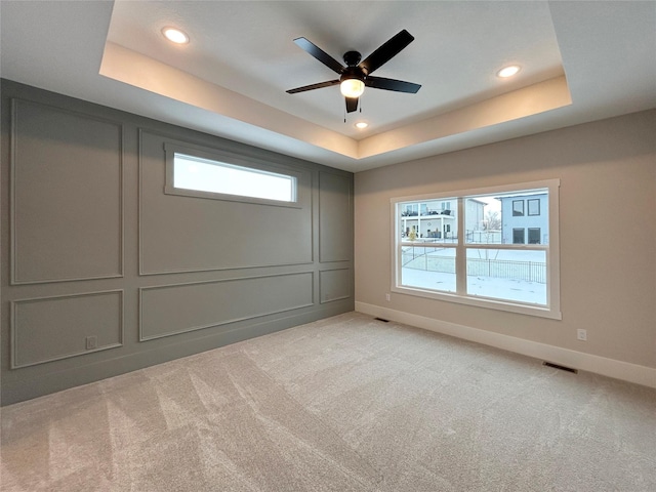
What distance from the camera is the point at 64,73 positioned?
2.12 meters

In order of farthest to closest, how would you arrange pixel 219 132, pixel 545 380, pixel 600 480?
1. pixel 219 132
2. pixel 545 380
3. pixel 600 480

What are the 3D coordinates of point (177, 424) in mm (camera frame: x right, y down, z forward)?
(-1084, 1291, 1970)

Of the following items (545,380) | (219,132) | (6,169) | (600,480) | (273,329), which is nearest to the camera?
(600,480)

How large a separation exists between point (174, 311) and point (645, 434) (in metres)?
4.16

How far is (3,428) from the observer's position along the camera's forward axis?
1.92 meters

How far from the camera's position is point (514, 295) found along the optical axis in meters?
3.46

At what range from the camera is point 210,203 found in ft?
11.0

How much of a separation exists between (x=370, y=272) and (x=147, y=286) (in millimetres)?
3413

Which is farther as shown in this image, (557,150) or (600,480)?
(557,150)

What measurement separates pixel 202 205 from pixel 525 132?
390cm

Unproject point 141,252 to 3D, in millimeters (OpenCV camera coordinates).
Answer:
(-1943, 70, 2850)

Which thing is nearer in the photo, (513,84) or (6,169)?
(6,169)

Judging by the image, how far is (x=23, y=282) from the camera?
7.43ft

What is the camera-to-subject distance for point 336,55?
235 cm

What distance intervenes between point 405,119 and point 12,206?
13.2 ft

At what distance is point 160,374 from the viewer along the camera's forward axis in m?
2.72

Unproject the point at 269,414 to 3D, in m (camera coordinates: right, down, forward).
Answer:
(-0.45, 1.30, 2.10)

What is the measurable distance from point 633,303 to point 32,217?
554cm

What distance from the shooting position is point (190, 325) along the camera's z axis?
10.5 ft

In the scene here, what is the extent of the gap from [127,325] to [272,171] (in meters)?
2.55

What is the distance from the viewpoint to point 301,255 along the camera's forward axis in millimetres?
4383
